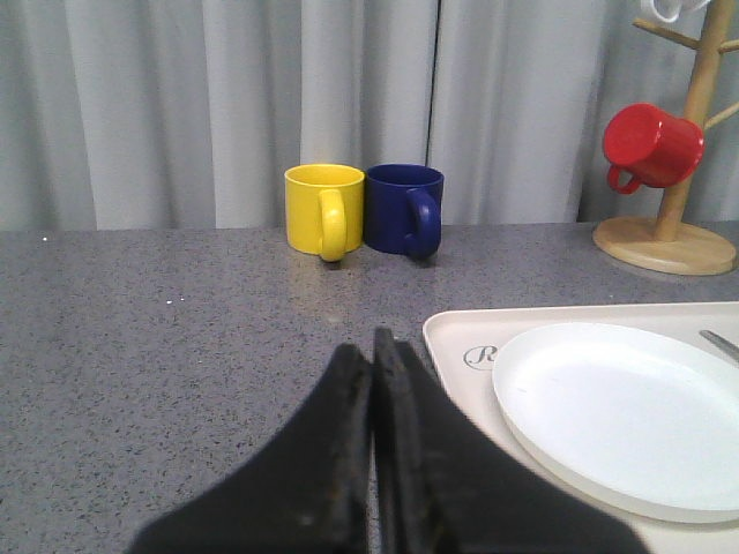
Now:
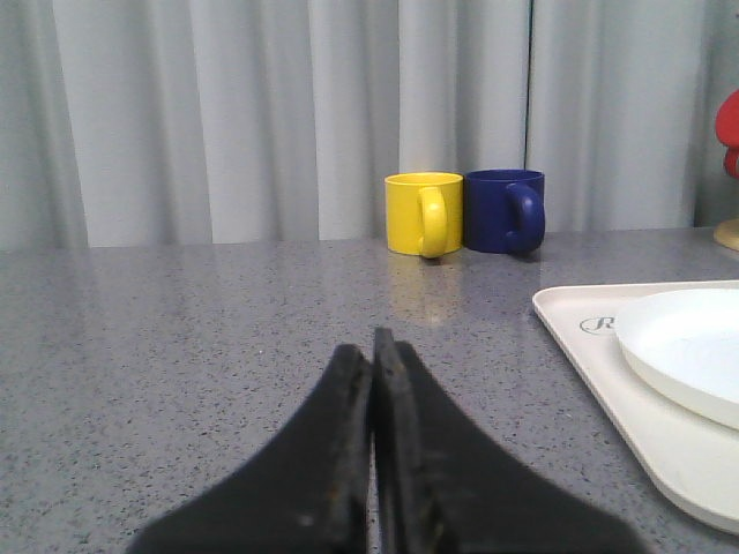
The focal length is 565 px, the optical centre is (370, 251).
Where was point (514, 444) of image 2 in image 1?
hidden
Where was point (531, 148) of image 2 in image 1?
[433, 142]
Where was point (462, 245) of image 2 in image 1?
[362, 242]
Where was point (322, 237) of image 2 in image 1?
[219, 224]
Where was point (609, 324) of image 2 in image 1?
[490, 356]
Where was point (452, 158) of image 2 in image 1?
[354, 149]
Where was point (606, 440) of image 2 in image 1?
hidden
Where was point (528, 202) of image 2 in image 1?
[426, 211]
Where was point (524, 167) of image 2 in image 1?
[426, 163]
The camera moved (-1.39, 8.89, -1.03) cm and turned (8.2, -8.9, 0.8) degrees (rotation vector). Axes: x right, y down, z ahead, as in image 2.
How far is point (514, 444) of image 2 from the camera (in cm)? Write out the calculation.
In image 1: hidden, so can't triangulate
Estimated depth ≈ 28.8 cm
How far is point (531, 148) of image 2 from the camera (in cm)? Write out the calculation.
In image 1: (433, 142)
Lens distortion: small
Corrected for the turn = (433, 142) rotated by (-8.2, 8.9, -0.8) degrees = (521, 221)
Shift in y = 221 − 148 = 73 px
Pixels from centre = 221 − 251 = -30 px
Depth = (focal length × move down − pixels from centre × move ahead) / shift = (565 × 8.89 − (-30) × (-1.03)) / 73 = (5022.85 − 30.9) / 73 = 4991.95 / 73 = 68.4 cm
